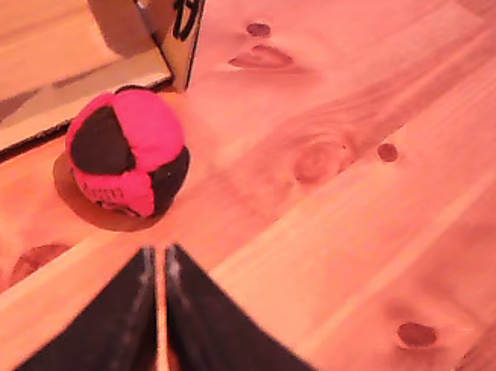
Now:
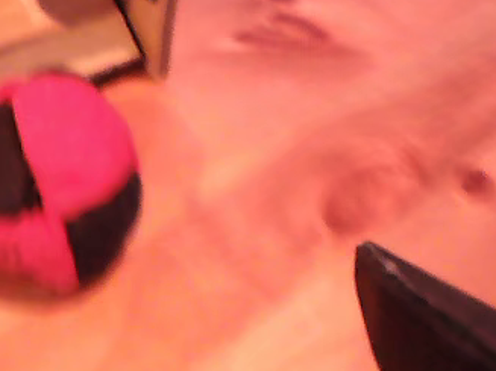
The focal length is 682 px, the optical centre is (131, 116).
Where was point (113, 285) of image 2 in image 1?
[169, 216]
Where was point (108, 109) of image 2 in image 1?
[167, 108]
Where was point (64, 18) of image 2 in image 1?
[122, 52]
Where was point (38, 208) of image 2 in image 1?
[133, 165]
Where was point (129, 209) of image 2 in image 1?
[182, 168]
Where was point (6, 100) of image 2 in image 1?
[108, 103]
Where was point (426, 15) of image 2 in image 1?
[356, 44]
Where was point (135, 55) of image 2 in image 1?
[168, 75]
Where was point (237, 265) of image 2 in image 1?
[243, 203]
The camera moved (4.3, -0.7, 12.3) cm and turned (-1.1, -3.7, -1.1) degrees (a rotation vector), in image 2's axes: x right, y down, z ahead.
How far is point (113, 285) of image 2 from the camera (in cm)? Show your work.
Match in image 1: (169, 216)
Lens distortion: small
With the camera's turn undone = (169, 216) rotated by (1.1, 3.7, 1.1) degrees = (211, 204)
Parallax in x = 211 − 113 = 98 px
Pixels from centre = 211 − 131 = 80 px
Depth = (focal length × move right − pixels from centre × move ahead) ÷ parallax = (682 × 4.3 − 80 × 12.3) ÷ 98 = (2932.6 − 984) ÷ 98 = 1948.6 ÷ 98 = 19.9 cm
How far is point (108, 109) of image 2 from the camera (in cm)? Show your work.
Match in image 1: (167, 108)
Lens distortion: small
With the camera's turn undone = (167, 108) rotated by (1.1, 3.7, 1.1) degrees = (212, 96)
Parallax in x = 212 − 108 = 104 px
Pixels from centre = 212 − 131 = 81 px
Depth = (focal length × move right − pixels from centre × move ahead) ÷ parallax = (682 × 4.3 − 81 × 12.3) ÷ 104 = (2932.6 − 996.3) ÷ 104 = 1936.3 ÷ 104 = 18.6 cm
